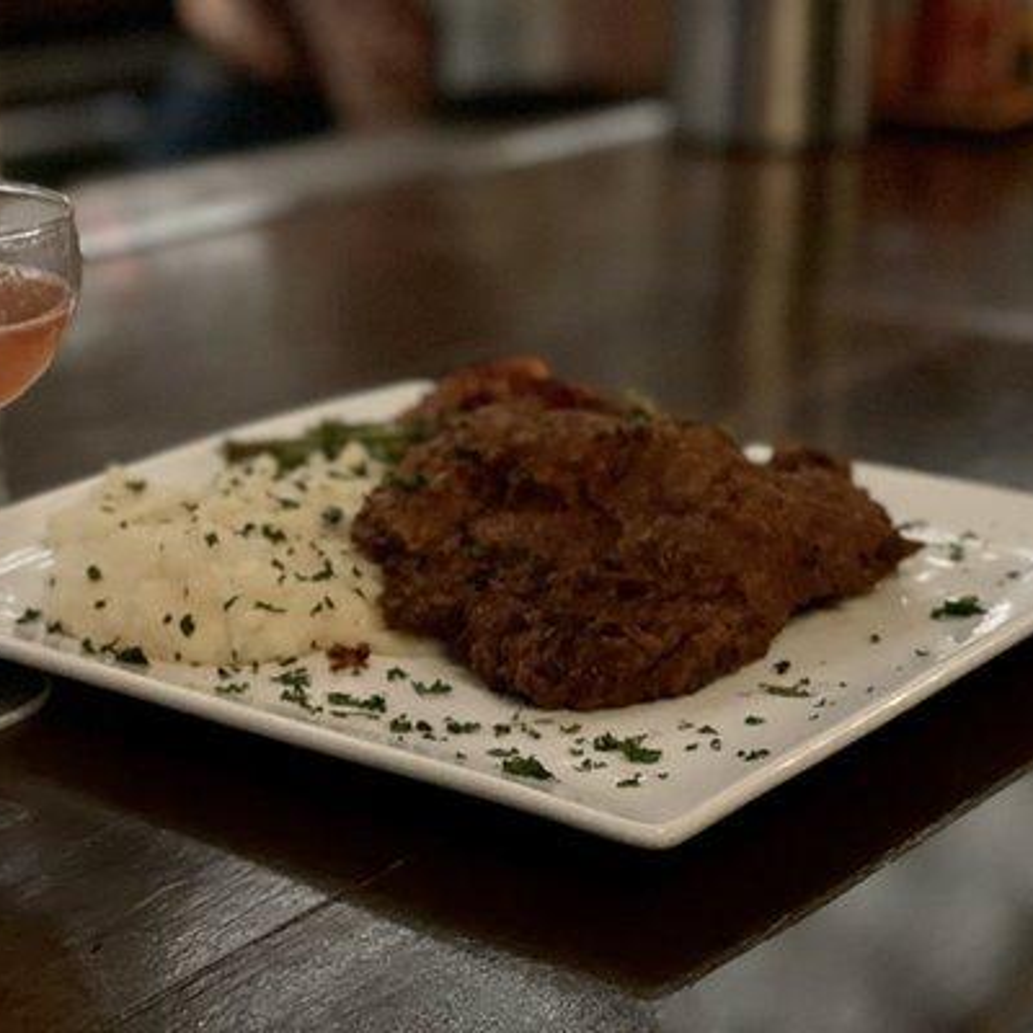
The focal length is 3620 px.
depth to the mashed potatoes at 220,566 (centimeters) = 94.5
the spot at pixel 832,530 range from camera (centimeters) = 96.0
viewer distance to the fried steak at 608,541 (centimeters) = 93.5
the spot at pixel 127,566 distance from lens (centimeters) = 94.6
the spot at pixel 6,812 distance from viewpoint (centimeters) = 88.3
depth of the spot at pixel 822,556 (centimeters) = 95.4
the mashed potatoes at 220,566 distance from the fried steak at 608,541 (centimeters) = 10.1
